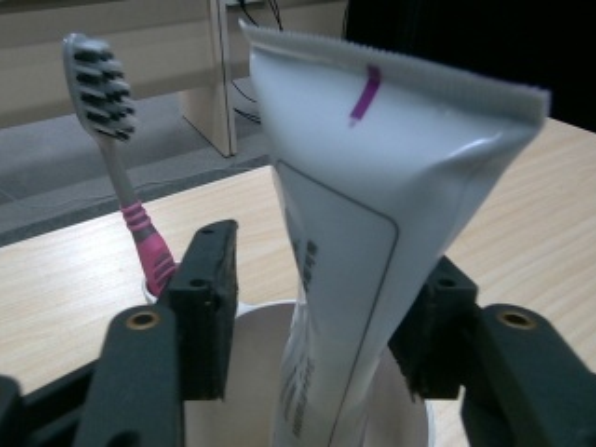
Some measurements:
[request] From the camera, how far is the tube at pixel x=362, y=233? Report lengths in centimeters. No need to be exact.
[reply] 5
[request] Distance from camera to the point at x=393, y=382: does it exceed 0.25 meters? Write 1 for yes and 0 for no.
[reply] 0
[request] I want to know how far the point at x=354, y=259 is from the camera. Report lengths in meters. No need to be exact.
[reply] 0.05
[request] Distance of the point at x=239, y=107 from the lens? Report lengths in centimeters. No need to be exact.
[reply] 201
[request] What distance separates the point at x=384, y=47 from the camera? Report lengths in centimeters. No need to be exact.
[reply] 131
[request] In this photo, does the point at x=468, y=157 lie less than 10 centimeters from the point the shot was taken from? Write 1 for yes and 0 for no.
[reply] 1
